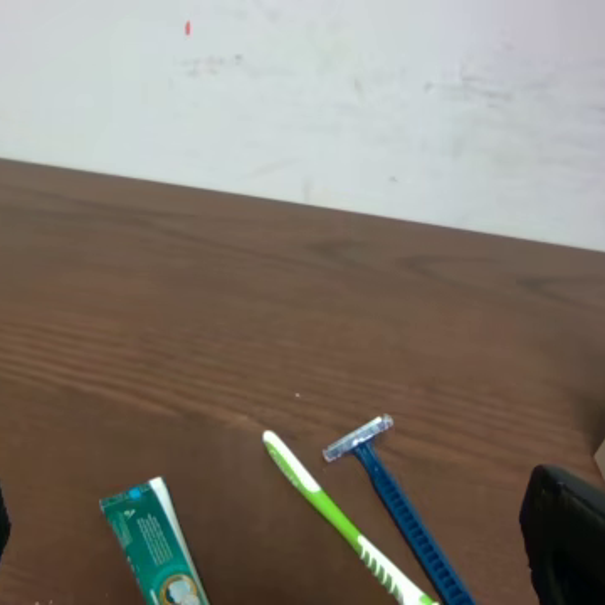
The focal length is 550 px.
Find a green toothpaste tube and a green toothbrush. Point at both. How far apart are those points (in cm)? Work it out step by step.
Green toothpaste tube: pixel (140, 515), depth ≈ 26.3 cm
Green toothbrush: pixel (394, 580), depth ≈ 24.5 cm
Gap across the image ≈ 12.0 cm
Depth gap = 26.3 - 24.5 = 1.8 cm
Distance = sqrt(gap across the image^2 + depth gap^2) = sqrt(12.0^2 + 1.8^2) = 12.1 cm
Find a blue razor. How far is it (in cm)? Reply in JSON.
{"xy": [353, 444], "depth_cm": 31.7}
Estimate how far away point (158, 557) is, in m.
0.241
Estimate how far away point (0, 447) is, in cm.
30.2
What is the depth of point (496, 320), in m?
0.452
